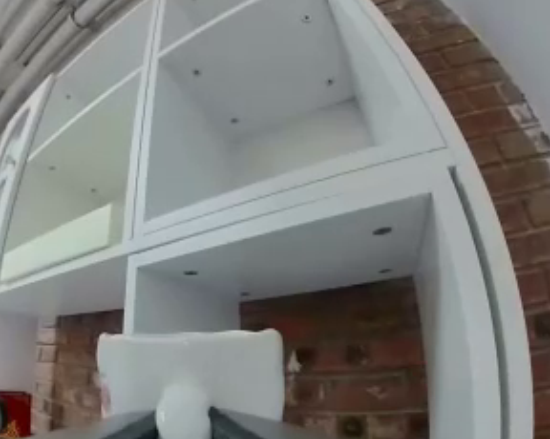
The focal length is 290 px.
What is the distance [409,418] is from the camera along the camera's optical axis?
0.376 m

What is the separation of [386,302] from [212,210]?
1.117ft

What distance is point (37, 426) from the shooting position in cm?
57.2

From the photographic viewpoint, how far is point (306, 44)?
0.440m

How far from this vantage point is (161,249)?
25.6 cm

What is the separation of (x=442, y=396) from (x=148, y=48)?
0.628m

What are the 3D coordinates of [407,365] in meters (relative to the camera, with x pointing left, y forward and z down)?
(-0.213, 0.410, 0.210)

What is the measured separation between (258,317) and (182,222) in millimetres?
318

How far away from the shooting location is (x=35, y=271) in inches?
13.08

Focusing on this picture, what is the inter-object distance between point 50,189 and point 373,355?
763 mm

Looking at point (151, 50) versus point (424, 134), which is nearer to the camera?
point (424, 134)

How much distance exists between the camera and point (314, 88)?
0.519 m

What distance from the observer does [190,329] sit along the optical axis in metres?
0.311

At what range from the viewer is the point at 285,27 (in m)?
0.409

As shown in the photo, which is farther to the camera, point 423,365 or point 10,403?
point 10,403

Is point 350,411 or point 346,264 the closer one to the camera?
point 346,264

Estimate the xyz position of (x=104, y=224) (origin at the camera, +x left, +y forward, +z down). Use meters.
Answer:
(0.196, 0.296, 0.001)
